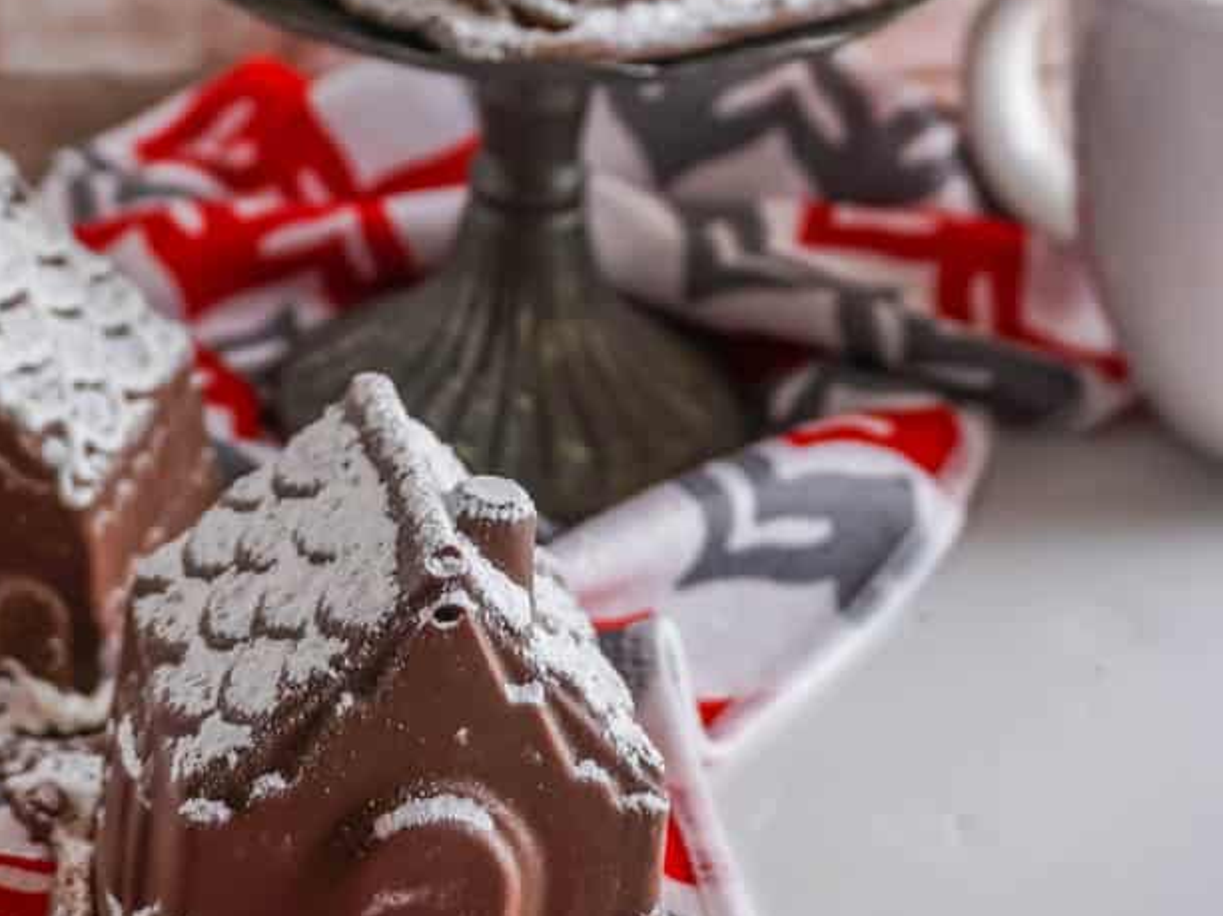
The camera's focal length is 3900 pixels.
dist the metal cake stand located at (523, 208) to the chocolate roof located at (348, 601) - 18 centimeters.
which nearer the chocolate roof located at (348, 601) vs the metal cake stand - The chocolate roof.
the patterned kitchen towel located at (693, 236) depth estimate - 62 centimeters.
